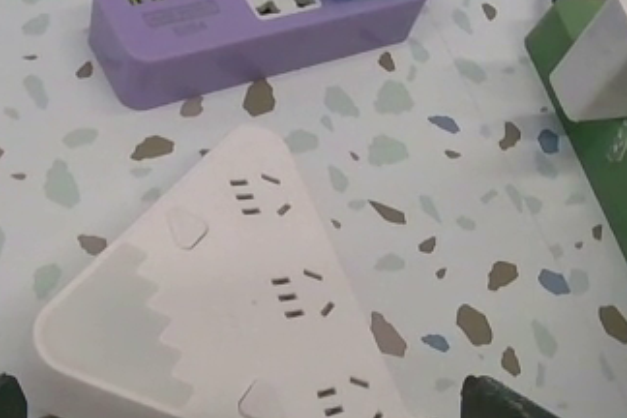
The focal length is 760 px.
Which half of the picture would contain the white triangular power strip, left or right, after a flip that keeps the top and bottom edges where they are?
Right.
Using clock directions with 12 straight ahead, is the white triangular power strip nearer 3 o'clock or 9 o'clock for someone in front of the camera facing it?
3 o'clock.
